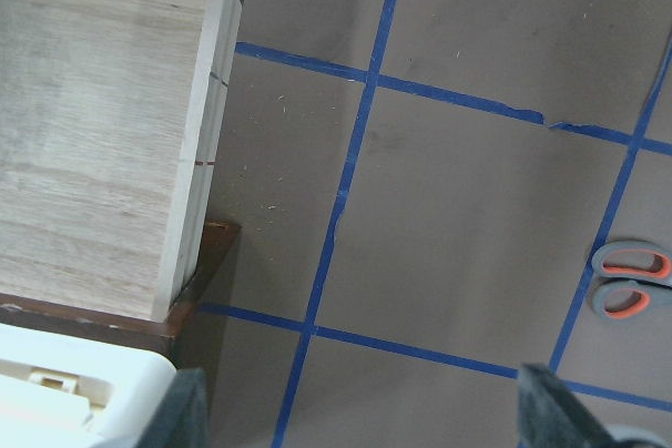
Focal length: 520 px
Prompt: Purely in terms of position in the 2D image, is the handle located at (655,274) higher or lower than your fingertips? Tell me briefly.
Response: In the 2D image, the handle located at (655,274) appears higher than the fingertips.

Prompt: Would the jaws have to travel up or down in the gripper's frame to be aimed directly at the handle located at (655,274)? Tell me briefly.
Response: The gripper should go down.

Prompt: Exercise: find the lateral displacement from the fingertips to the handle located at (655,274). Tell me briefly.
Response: About 29.2 cm right, I think.

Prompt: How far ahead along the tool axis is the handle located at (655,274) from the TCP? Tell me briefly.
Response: Around 30.6 cm to go.

